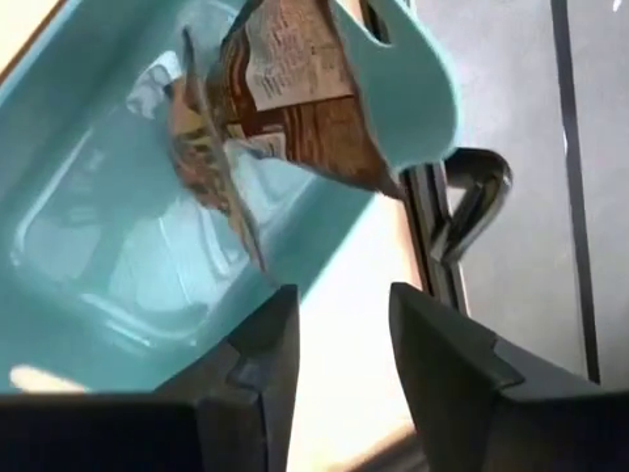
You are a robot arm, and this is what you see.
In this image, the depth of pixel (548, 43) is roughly 1.458 m.
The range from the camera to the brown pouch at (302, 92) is 0.158 m.
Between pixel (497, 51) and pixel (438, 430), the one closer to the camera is pixel (438, 430).
